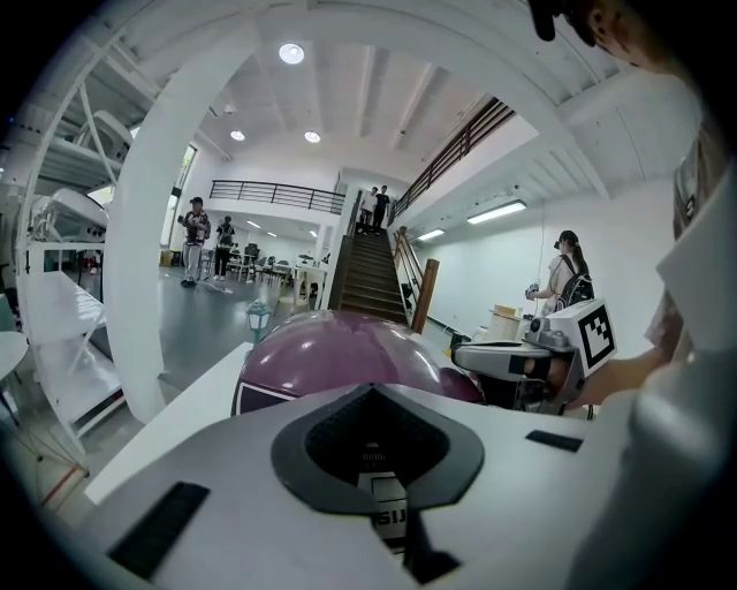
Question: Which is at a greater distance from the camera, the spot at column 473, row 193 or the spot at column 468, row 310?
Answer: Looks like the spot at column 468, row 310.

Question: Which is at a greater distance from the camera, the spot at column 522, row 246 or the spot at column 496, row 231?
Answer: Looks like the spot at column 496, row 231.

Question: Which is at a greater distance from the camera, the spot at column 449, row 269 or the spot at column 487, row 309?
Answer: Looks like the spot at column 449, row 269.

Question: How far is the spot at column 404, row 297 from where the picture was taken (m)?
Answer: Estimated at 3.76 m.

